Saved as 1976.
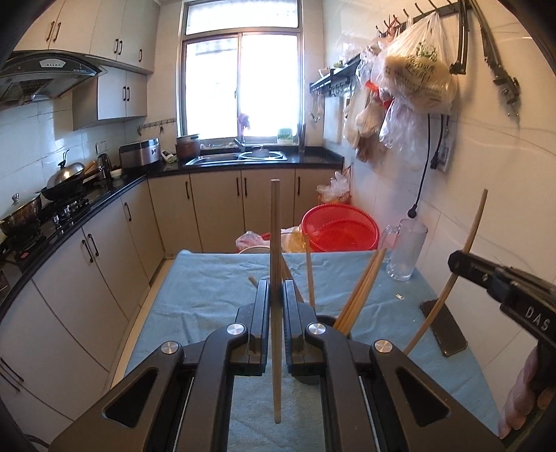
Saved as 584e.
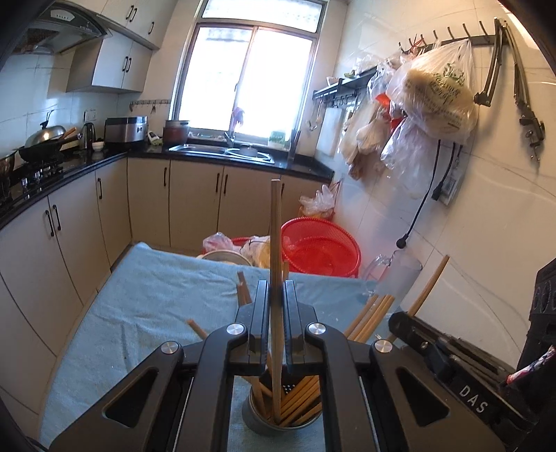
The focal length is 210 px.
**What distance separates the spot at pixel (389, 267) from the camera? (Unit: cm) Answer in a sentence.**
Seen from the camera, the spot at pixel (389, 267) lies at a depth of 41.6 cm.

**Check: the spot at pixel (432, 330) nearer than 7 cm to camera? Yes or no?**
No

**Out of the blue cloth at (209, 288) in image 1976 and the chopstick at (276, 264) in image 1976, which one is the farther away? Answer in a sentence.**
Between the blue cloth at (209, 288) in image 1976 and the chopstick at (276, 264) in image 1976, the greater distance from the camera belongs to the blue cloth.

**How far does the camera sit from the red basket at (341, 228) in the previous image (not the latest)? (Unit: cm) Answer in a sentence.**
Along the camera's viewing axis, the red basket at (341, 228) in the previous image (not the latest) is 100.0 cm out.

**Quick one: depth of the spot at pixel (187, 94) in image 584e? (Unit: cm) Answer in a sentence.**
The depth of the spot at pixel (187, 94) in image 584e is 150.3 cm.

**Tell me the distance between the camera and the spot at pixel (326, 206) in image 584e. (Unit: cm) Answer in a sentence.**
Seen from the camera, the spot at pixel (326, 206) in image 584e lies at a depth of 116.5 cm.

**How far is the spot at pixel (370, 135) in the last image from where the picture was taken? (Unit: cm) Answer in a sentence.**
Measured from the camera, the spot at pixel (370, 135) in the last image is 76.2 cm away.

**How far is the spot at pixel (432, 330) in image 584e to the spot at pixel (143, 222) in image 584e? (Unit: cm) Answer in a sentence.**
The Euclidean distance from the spot at pixel (432, 330) in image 584e to the spot at pixel (143, 222) in image 584e measures 169.9 cm.

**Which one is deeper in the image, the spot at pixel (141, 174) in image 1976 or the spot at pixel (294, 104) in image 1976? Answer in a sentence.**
Of the spot at pixel (294, 104) in image 1976 and the spot at pixel (141, 174) in image 1976, the more distant from the viewpoint is the spot at pixel (294, 104) in image 1976.

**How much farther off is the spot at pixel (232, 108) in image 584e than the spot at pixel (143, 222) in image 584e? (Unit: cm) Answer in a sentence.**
Seen from the camera, the spot at pixel (232, 108) in image 584e lies further off than the spot at pixel (143, 222) in image 584e by about 22.2 cm.

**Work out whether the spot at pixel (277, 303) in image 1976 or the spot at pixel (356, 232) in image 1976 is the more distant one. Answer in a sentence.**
As for the spot at pixel (277, 303) in image 1976 and the spot at pixel (356, 232) in image 1976, the farther away is the spot at pixel (356, 232) in image 1976.

